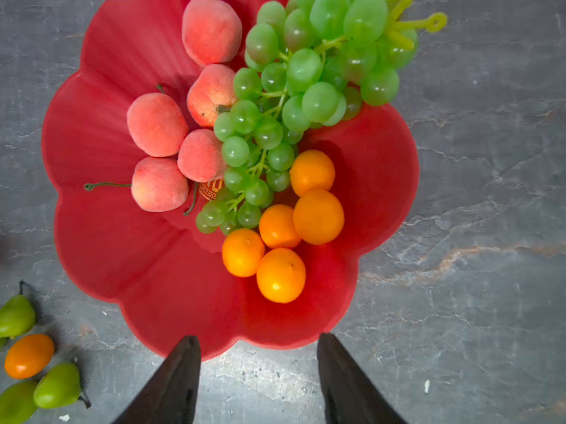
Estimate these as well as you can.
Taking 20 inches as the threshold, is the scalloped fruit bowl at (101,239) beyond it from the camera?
no

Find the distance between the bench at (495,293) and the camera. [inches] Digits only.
7.4

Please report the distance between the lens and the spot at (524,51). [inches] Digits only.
7.5

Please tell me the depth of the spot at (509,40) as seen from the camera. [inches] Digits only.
7.5

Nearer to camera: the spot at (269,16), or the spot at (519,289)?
spot at (269,16)

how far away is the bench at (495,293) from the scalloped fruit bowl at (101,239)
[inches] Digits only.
11.7

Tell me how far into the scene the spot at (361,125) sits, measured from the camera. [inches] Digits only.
6.2

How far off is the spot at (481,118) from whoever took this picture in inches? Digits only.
7.5

